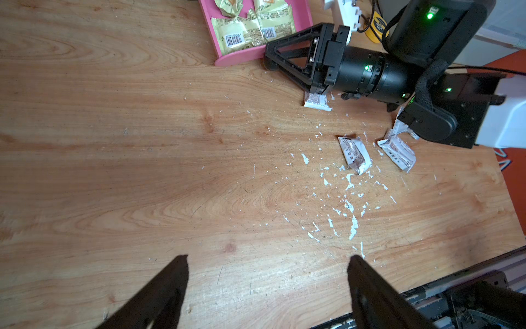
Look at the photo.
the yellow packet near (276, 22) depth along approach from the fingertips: 30 cm.
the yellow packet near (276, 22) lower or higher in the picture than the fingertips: Higher.
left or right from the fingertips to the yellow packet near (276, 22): Right.
